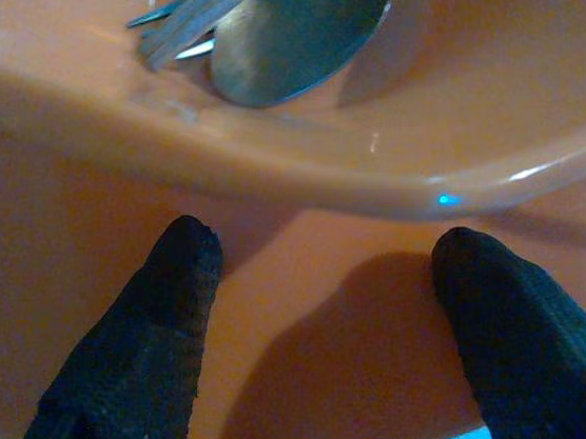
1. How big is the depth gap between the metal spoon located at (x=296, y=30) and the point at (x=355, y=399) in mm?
23 mm.
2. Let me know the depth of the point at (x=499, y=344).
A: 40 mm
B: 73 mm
B
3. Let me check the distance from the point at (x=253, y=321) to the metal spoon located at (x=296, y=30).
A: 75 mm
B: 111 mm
A
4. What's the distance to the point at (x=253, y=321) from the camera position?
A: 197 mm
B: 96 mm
B
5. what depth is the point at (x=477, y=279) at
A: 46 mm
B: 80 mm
B
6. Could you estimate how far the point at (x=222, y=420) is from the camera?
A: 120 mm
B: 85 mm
B
